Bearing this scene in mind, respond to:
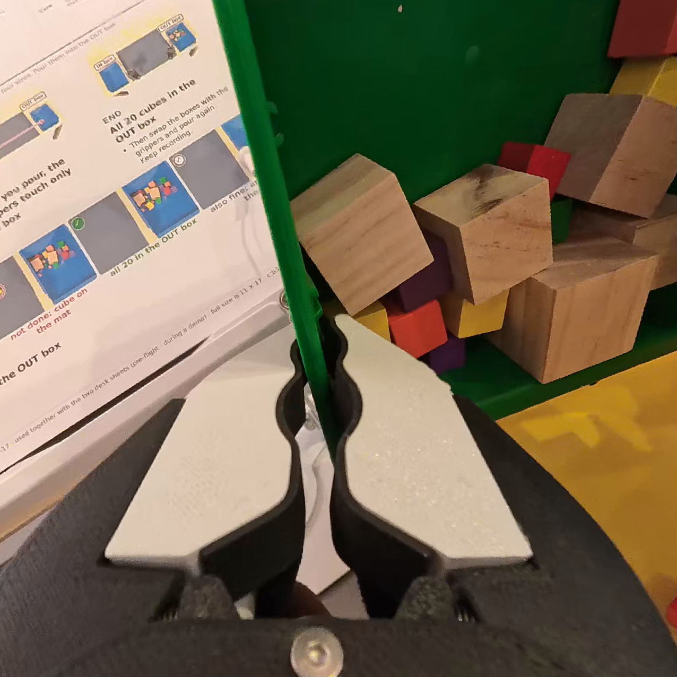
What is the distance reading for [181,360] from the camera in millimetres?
198

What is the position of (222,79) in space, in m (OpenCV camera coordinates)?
(-0.067, -0.146, 0.247)

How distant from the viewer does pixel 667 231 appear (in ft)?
0.635

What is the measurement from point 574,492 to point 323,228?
22.3 centimetres

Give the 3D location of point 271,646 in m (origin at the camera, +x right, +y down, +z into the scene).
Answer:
(-0.008, 0.036, 0.048)

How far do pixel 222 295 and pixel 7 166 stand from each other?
0.146m

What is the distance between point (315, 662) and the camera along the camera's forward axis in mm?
50

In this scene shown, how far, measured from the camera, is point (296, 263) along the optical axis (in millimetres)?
101

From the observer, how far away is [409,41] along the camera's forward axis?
16.2 cm

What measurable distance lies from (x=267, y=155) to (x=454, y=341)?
0.444 ft

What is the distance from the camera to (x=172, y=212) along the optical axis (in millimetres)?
233

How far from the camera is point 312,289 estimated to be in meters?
0.118

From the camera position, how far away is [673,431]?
0.262 meters

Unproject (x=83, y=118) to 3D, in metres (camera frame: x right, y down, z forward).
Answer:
(-0.145, -0.123, 0.242)

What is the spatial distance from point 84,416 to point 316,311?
0.154m

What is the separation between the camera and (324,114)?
163 millimetres
